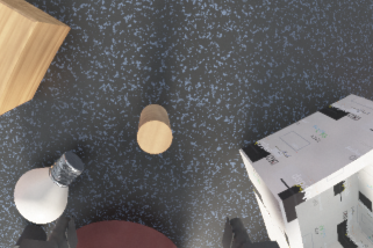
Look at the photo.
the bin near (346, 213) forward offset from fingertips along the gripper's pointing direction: 3.0 centimetres
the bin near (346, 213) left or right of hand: right
